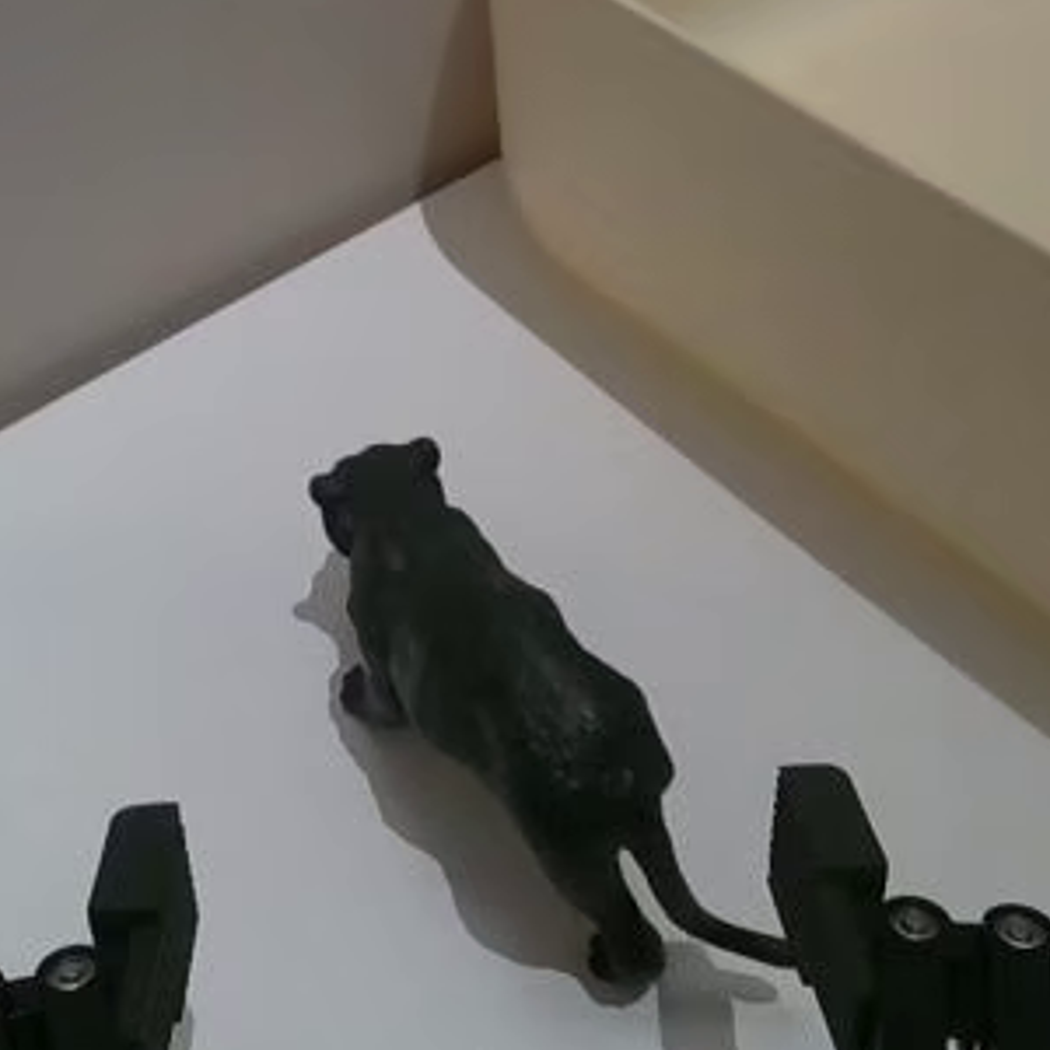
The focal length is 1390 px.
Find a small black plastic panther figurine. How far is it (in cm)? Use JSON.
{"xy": [481, 670], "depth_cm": 18.6}
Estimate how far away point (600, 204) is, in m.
0.270
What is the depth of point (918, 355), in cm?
21.7
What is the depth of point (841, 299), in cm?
22.5
